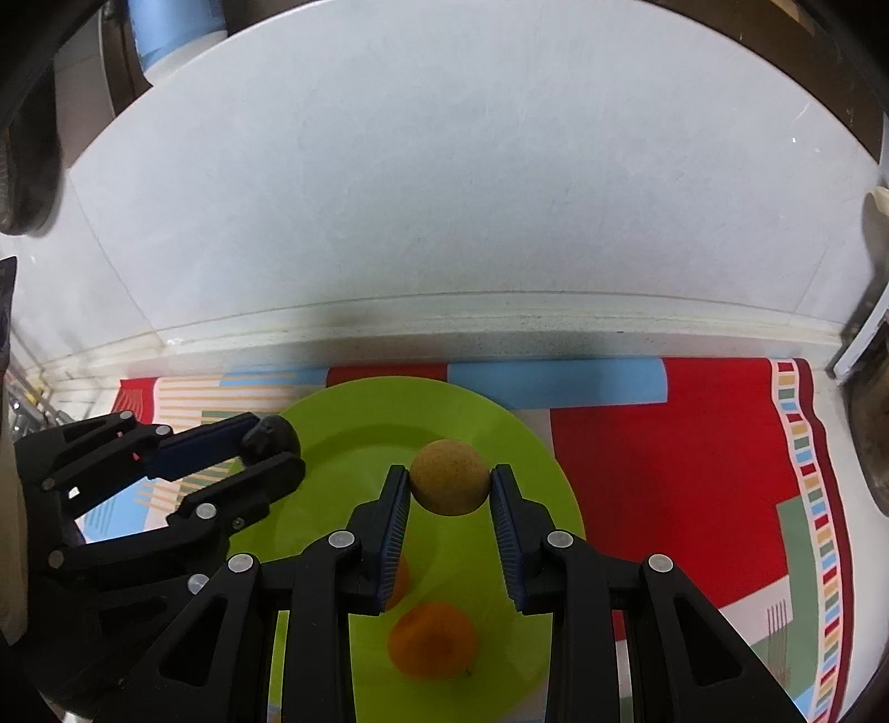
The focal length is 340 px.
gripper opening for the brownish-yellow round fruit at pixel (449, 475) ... 27 millimetres.
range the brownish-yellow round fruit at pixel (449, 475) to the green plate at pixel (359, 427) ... 113 millimetres.
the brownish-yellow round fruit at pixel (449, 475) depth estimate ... 111 millimetres.
